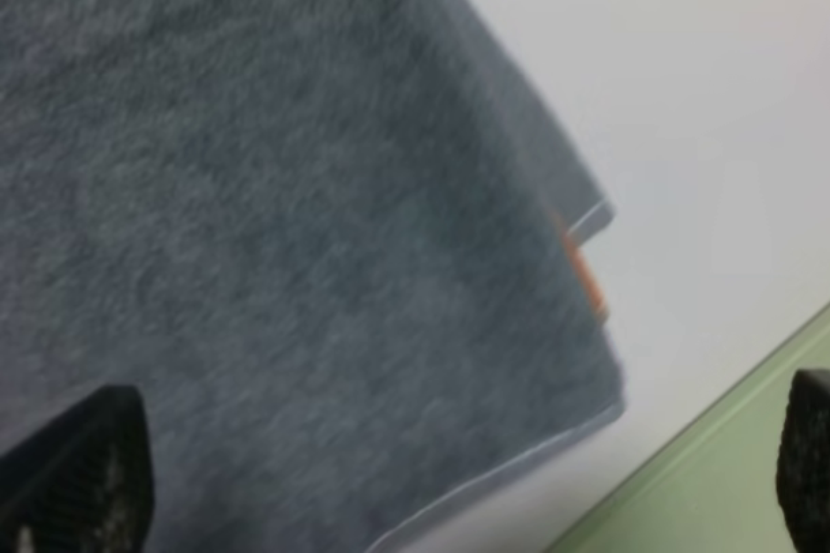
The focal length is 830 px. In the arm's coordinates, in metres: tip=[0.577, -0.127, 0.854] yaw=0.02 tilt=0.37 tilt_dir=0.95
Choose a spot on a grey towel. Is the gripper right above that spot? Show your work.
Grey towel: at (274, 219)
Going straight down, the gripper lands at: (352, 304)
Offset right in the image ≈ -0.020 m
Offset up in the image ≈ 0.022 m
Image right, in the arm's axes = (cos(yaw), sin(yaw)) = (cos(0.02), sin(0.02)) = (1.000, 0.020)
Image up, in the arm's axes = (-sin(yaw), cos(yaw)) = (-0.020, 1.000)
Move = offset right · image right + offset up · image up = -0.020 · (1.000, 0.020) + 0.022 · (-0.020, 1.000) = (-0.020, 0.022) m
Goal = tip + move = (0.577, -0.127) + (-0.020, 0.022) = (0.557, -0.105) m
Length of the move = √((-0.020)² + 0.022²) = 0.030 m
Lined up (within 0.02 m)? 0.030 ≥ 0.02, so no
